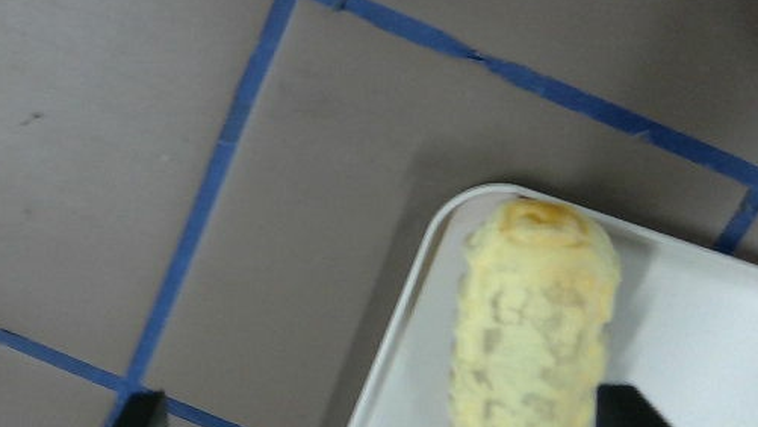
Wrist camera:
Prompt: Is my end effector aligned on the bread at pixel 539,285 inside 40 millimeters? Write 1 for yes and 0 for no.
Response: 0

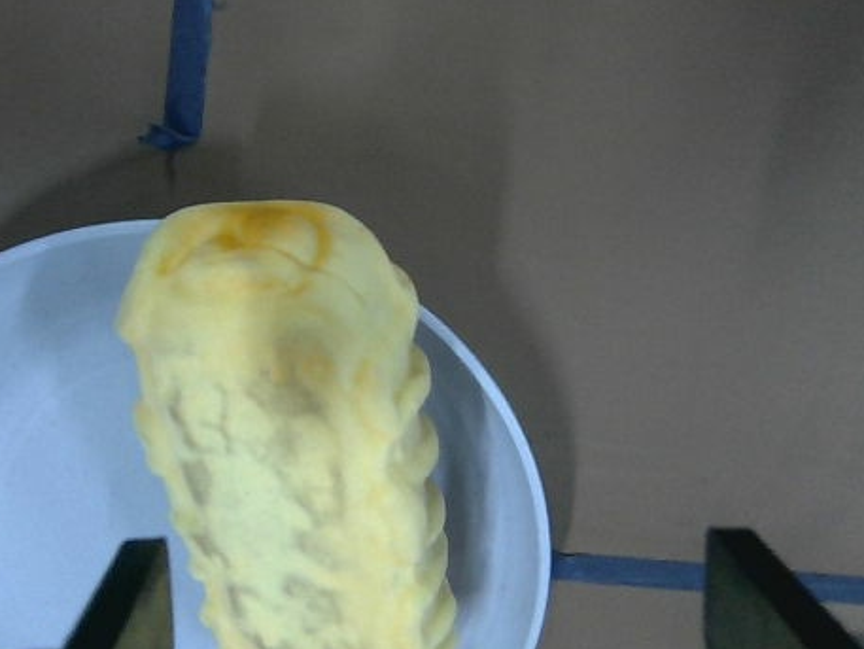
Prompt: Is my end effector aligned on the bread at pixel 269,318 inside 30 millimeters? Write 1 for yes and 0 for no.
Response: 0

